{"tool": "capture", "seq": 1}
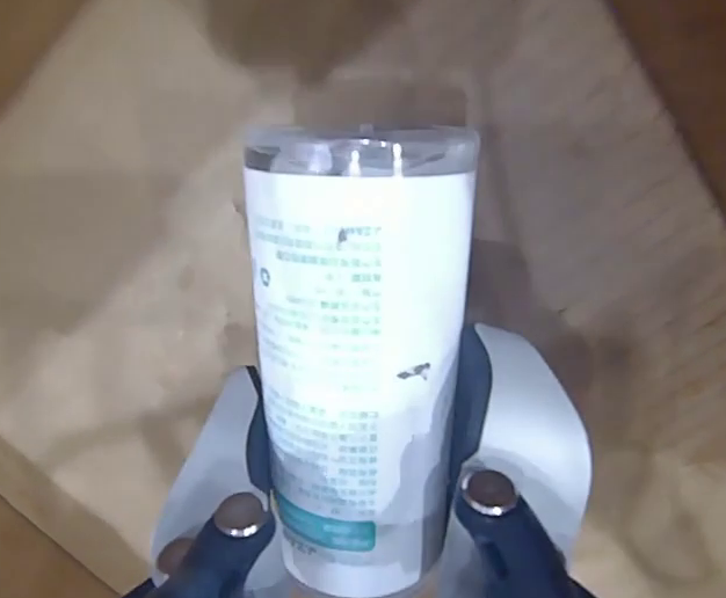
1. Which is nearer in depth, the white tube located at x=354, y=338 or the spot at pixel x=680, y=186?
The white tube located at x=354, y=338, by the look of it.
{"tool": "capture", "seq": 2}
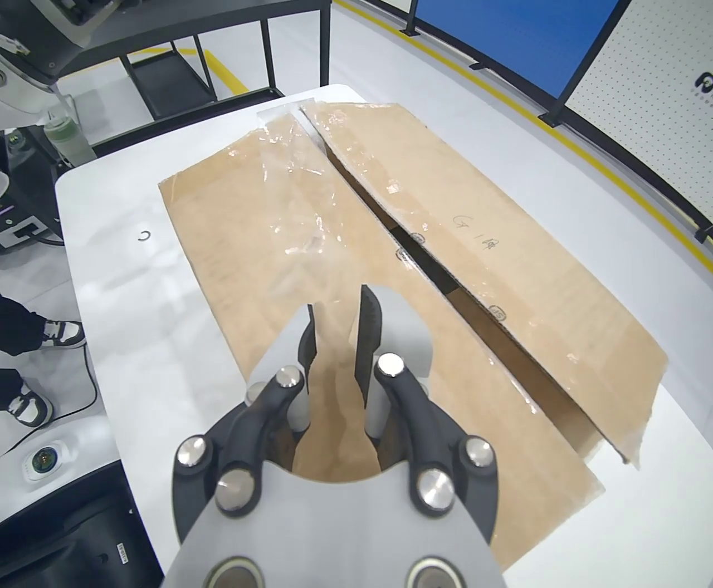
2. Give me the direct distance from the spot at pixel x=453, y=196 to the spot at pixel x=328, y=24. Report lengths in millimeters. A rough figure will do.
I'd say 724mm.
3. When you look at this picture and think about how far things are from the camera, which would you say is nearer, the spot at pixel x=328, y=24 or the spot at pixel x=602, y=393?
That would be the spot at pixel x=602, y=393.
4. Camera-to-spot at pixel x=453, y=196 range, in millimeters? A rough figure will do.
I'd estimate 201mm.
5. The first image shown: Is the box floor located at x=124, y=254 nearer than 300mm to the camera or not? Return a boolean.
true
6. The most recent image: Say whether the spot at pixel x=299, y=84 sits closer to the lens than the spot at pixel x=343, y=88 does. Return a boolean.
false
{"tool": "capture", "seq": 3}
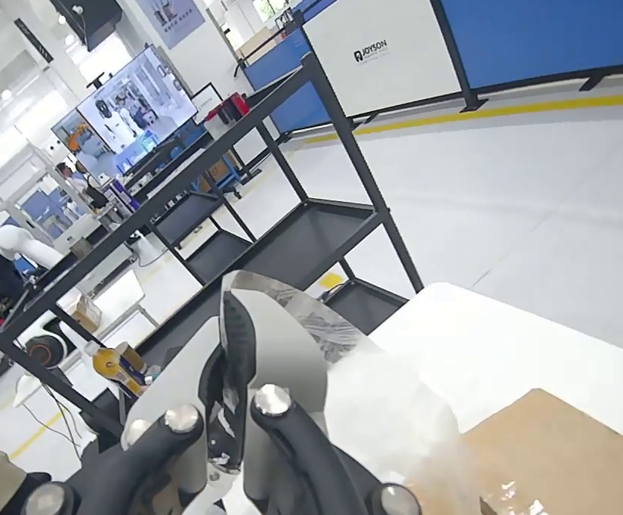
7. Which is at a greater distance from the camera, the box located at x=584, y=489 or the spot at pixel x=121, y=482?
The box located at x=584, y=489.
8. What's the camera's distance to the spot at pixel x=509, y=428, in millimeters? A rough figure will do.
Its depth is about 335mm.
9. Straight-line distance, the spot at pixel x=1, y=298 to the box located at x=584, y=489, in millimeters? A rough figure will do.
1769mm
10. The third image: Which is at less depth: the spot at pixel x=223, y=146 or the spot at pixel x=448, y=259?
The spot at pixel x=223, y=146 is closer to the camera.
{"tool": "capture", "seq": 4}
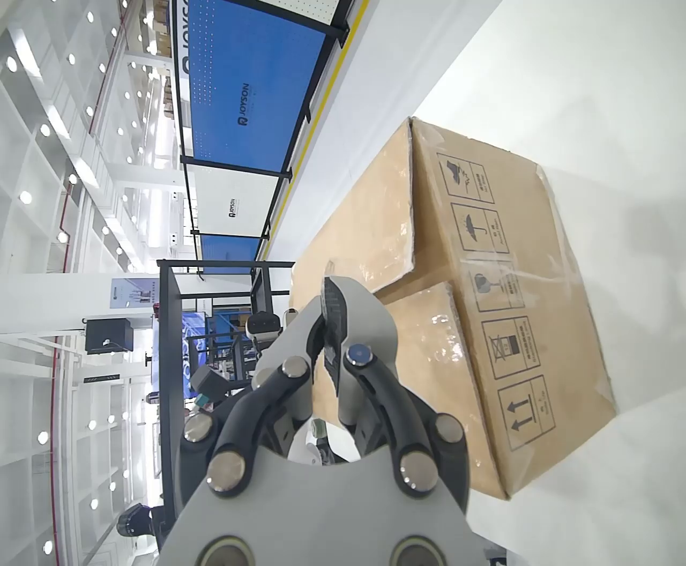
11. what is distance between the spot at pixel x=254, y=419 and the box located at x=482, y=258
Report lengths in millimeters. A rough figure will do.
That's roughly 160mm.
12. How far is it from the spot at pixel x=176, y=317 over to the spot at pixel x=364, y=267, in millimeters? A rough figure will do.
I'd say 914mm.
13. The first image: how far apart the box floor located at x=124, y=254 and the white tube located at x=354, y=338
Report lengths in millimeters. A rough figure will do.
Around 88mm.
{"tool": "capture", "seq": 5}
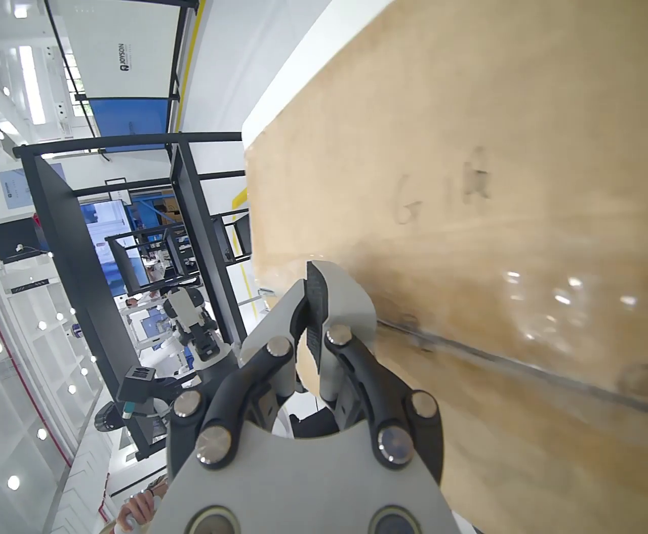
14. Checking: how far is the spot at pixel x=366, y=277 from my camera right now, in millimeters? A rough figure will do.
Maybe 111mm.
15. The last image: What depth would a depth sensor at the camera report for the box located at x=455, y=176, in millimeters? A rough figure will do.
Close to 70mm.
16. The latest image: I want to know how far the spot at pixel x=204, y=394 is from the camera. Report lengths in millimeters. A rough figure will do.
About 72mm.
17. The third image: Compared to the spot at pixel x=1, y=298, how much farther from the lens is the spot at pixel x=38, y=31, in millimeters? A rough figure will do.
Something like 2524mm.
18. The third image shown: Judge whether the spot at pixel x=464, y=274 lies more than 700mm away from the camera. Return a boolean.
true
